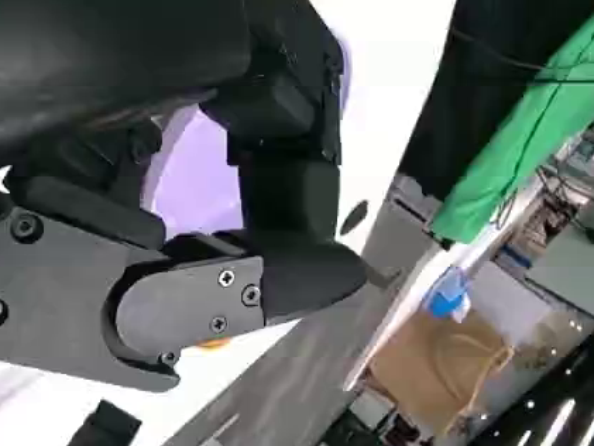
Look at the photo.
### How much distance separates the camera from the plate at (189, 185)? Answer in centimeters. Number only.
37

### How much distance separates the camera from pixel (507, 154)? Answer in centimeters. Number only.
83

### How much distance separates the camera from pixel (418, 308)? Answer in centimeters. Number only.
137

